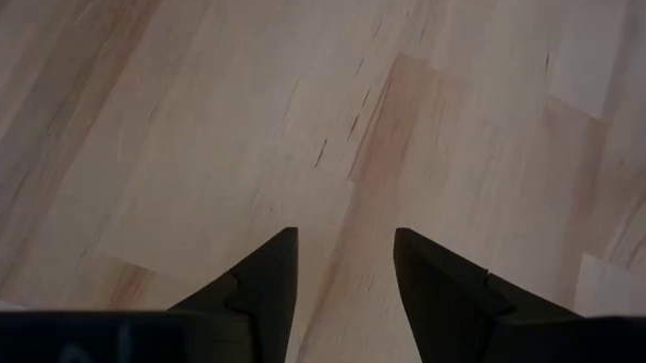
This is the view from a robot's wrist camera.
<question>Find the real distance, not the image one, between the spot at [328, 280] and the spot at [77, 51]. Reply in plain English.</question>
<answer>Somewhere around 14.2 cm.</answer>
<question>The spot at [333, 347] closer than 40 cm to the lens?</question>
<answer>yes</answer>
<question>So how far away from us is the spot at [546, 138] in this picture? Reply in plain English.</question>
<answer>It's 19.8 cm away.</answer>
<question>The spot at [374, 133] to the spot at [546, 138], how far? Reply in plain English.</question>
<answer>About 10.4 cm apart.</answer>
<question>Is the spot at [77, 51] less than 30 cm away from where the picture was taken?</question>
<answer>yes</answer>
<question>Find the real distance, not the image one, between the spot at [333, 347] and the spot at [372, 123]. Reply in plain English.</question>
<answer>Looks like 10.4 cm.</answer>
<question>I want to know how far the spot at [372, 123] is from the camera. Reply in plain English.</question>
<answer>Estimated at 17.1 cm.</answer>
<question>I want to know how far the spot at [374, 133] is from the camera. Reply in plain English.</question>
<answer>It's about 17.1 cm away.</answer>
